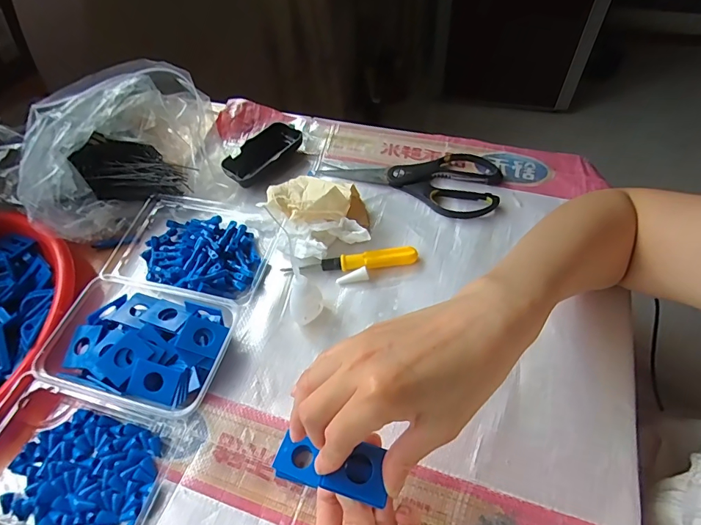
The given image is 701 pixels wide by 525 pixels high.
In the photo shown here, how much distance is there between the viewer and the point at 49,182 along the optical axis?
17.84 inches

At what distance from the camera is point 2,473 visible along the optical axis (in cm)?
35.4

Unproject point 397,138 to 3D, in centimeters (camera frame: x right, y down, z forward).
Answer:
(6.4, -17.0, 56.3)

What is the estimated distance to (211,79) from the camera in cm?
133.4

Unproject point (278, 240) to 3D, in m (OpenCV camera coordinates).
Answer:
(-0.080, -0.025, 0.458)

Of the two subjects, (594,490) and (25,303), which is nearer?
(594,490)

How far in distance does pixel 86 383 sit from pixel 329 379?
25.2cm

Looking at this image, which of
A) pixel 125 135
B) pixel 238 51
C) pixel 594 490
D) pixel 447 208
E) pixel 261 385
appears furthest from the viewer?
pixel 238 51

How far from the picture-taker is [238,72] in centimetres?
134.0

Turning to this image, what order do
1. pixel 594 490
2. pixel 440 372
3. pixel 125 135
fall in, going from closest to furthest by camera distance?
1. pixel 440 372
2. pixel 594 490
3. pixel 125 135

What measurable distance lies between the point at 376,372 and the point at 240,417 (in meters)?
0.203

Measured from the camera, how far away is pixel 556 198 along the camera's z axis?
48.5 cm

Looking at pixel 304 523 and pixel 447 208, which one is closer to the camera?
pixel 304 523

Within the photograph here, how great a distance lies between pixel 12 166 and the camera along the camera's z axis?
46.2 centimetres

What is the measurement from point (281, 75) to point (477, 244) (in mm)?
1187

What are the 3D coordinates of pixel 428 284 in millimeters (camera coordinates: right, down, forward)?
(81, 23, 430)

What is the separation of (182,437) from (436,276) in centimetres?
28.5

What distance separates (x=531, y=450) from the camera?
33.4 centimetres

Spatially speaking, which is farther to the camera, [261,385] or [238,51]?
[238,51]

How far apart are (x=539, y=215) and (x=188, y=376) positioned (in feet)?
1.340

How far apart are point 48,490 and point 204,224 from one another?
28.2 cm

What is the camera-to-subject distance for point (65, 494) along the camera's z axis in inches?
13.26

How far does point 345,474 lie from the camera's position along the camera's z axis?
26.3cm
